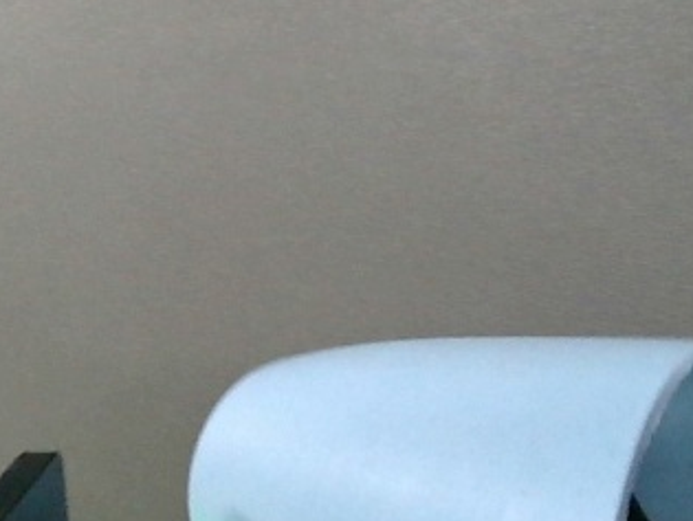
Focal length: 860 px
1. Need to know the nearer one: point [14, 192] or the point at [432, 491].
the point at [432, 491]
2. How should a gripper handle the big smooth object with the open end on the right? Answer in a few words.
Grip gently, avoid squeezing hard
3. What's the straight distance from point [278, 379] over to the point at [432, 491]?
5.4 cm
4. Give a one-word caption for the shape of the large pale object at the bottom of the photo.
Curved
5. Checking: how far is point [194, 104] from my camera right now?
26.9 cm
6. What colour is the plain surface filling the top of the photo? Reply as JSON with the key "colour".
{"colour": "grey"}
